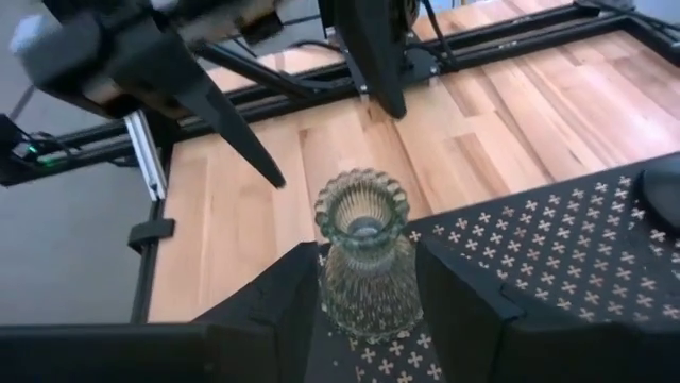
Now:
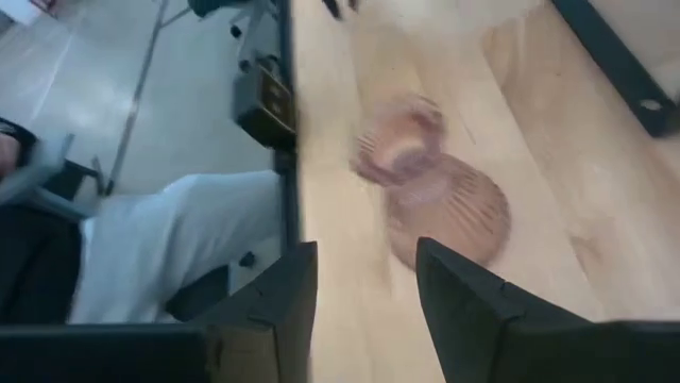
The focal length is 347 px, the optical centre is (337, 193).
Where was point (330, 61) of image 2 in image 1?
out of view
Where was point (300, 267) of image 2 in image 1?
on the gripper
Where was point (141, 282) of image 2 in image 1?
out of view
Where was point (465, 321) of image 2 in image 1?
on the gripper
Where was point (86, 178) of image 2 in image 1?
out of view
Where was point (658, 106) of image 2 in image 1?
out of view
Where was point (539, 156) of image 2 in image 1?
out of view
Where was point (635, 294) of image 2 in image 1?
out of view
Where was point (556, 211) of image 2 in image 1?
out of view
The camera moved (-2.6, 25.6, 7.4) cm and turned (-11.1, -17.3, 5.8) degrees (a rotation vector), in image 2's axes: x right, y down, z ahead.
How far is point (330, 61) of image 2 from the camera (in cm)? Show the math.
In image 1: out of view, so can't triangulate
Estimated depth ≈ 30.8 cm
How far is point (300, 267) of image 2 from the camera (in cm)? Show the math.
In image 1: it moves with the camera, so can't triangulate
Estimated depth ≈ 8.2 cm
